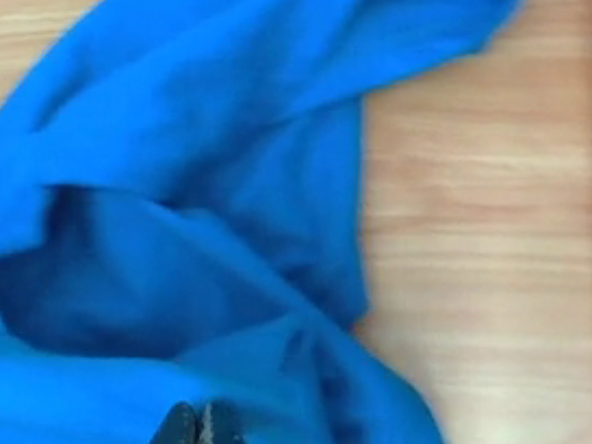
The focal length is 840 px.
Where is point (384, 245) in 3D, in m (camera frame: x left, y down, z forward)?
(-0.033, 0.010, 0.325)

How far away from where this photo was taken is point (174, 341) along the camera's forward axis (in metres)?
0.32

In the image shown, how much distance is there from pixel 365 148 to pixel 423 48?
4.1 cm

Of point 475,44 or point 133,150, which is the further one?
point 475,44

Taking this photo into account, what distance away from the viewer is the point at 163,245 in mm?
316

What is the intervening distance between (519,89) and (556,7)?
0.03m

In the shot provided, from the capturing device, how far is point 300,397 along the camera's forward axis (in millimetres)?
292

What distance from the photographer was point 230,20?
309 millimetres

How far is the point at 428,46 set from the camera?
32.2 cm

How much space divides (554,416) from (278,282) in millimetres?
110

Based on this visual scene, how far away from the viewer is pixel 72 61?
0.34 meters

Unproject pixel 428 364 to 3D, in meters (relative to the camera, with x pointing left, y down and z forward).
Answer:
(-0.049, 0.054, 0.316)

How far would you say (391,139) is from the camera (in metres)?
0.33

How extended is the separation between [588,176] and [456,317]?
0.07 metres

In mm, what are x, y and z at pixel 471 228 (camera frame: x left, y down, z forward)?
(-64, 3, 322)

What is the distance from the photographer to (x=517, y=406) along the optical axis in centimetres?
31.0

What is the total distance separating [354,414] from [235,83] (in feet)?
0.42

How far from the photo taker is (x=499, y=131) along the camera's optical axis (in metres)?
0.33

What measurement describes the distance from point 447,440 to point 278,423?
0.225ft
